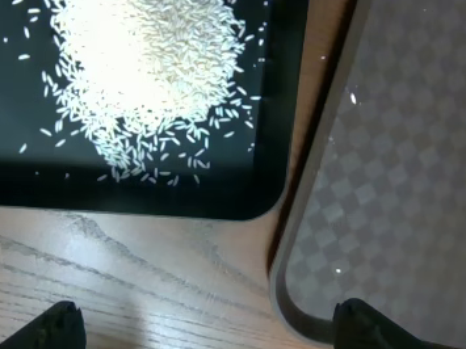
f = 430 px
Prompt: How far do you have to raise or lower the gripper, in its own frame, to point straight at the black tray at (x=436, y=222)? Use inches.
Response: 3.5 down

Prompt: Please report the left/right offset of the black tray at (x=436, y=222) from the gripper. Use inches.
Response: 6.4 to the right

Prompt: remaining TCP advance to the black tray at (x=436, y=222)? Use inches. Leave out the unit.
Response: 7.1

